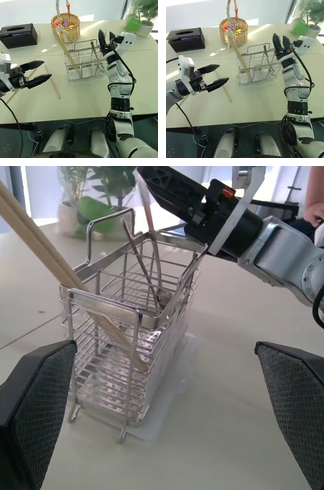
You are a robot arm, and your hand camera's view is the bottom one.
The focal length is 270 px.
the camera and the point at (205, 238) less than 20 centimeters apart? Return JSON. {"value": false}
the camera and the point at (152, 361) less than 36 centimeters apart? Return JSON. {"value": true}
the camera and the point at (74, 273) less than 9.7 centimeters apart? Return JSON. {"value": false}
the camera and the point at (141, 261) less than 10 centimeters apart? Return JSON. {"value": false}
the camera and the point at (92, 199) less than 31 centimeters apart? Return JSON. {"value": false}
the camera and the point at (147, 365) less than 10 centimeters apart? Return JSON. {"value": false}
